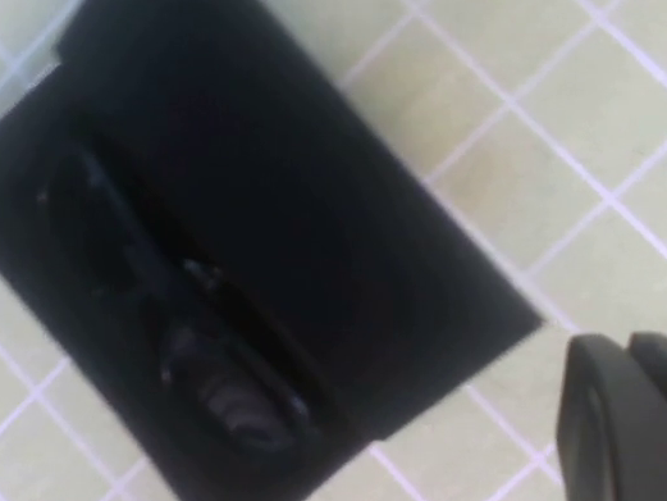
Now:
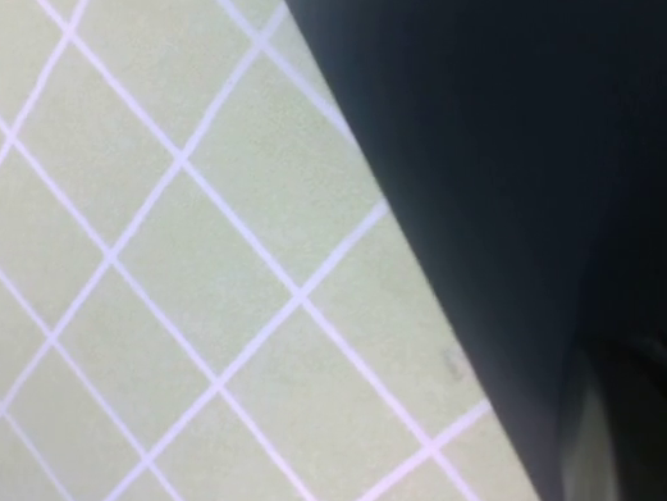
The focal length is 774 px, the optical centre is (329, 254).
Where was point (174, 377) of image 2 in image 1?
out of view
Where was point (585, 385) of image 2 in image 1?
on the gripper
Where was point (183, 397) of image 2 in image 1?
out of view
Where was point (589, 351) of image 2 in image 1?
on the gripper
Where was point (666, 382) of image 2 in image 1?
on the gripper
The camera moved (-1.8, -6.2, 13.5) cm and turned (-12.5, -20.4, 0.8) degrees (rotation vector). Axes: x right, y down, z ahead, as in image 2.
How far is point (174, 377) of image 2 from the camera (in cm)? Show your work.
Same point in image 1: out of view, so can't triangulate
Depth ≈ 23.6 cm
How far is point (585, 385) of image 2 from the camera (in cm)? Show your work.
Same point in image 1: it moves with the camera, so can't triangulate
Depth ≈ 10.9 cm
